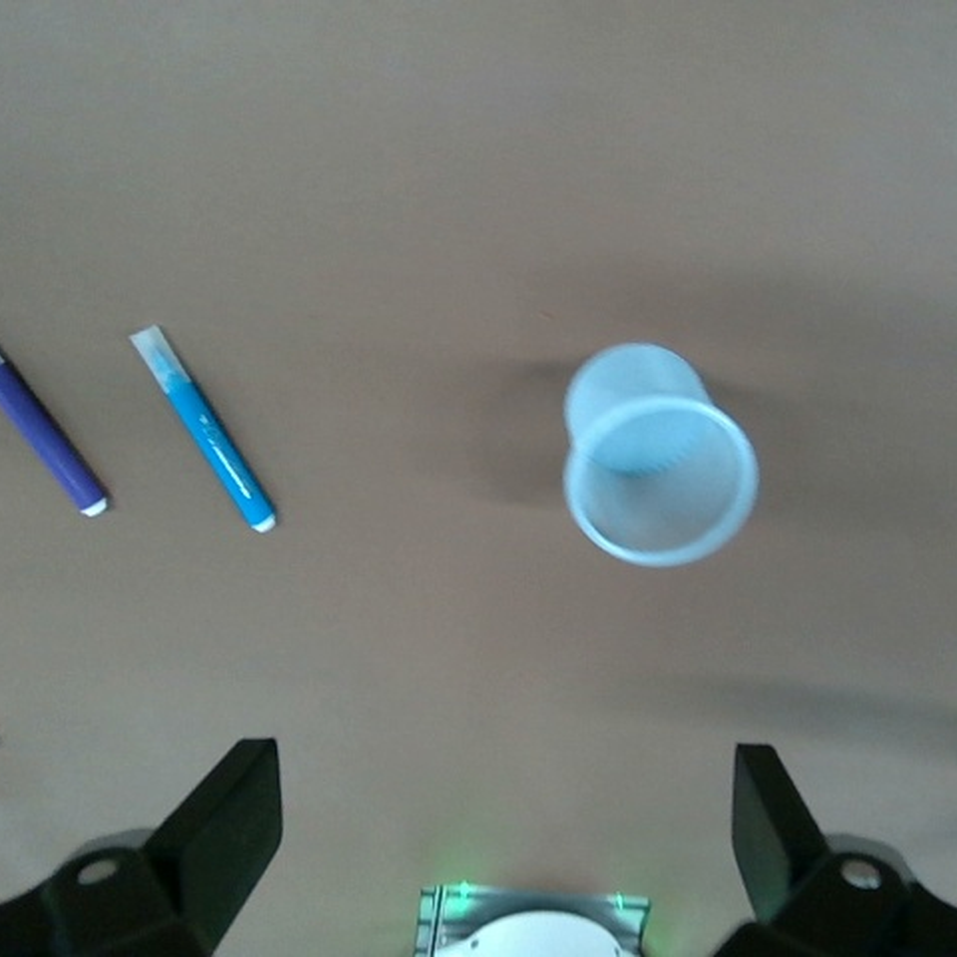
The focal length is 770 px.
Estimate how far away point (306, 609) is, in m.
0.510
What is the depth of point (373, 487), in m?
0.473
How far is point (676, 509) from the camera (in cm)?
43.1
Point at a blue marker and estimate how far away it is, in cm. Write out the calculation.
Position in the image: (212, 451)
Edges: (143, 330), (269, 529)
Apparent size = √((269 - 143)² + (529 - 330)²) = 236 px
Physical size ≈ 13.3 cm
Distance = focal length · physical size / apparent size = 770 · 13.3 / 236 = 43.4 cm
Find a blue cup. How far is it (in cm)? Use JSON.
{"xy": [658, 479], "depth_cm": 46.2}
